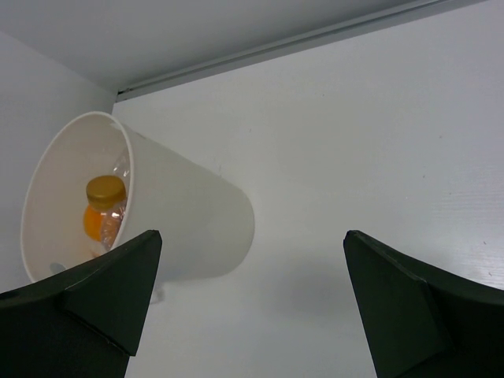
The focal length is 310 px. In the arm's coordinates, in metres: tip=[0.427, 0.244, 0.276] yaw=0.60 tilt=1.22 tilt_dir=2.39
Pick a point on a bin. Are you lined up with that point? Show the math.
Bin: pixel (190, 213)
Spot straight below the gripper: (372, 269)
Offset right in the picture ≈ -0.156 m
Offset up in the picture ≈ 0.057 m
Picture right, in the arm's axes = (cos(yaw), sin(yaw)) = (cos(0.60), sin(0.60)) = (0.825, 0.565)
Picture up, in the arm's axes = (-sin(yaw), cos(yaw)) = (-0.565, 0.825)
Move = offset right * picture right + offset up * picture up = -0.156 * (0.825, 0.565) + 0.057 * (-0.565, 0.825) = (-0.161, -0.041) m
New position = tip + move = (0.427, 0.244) + (-0.161, -0.041) = (0.266, 0.203) m
Length of the move = sqrt((-0.161)^2 + (-0.041)^2) = 0.166 m
Lined up (within 0.02 m)? 0.166 >= 0.02, so no
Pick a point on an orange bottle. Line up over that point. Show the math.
Orange bottle: pixel (94, 220)
Spot straight below the gripper: (372, 269)
Offset right in the picture ≈ -0.256 m
Offset up in the picture ≈ 0.051 m
Picture right, in the arm's axes = (cos(yaw), sin(yaw)) = (cos(0.60), sin(0.60)) = (0.825, 0.565)
Picture up, in the arm's axes = (-sin(yaw), cos(yaw)) = (-0.565, 0.825)
Move = offset right * picture right + offset up * picture up = -0.256 * (0.825, 0.565) + 0.051 * (-0.565, 0.825) = (-0.240, -0.103) m
New position = tip + move = (0.427, 0.244) + (-0.240, -0.103) = (0.187, 0.141) m
Length of the move = sqrt((-0.240)^2 + (-0.103)^2) = 0.261 m
Lined up before the move (within 0.02 m)? 0.261 >= 0.02, so no
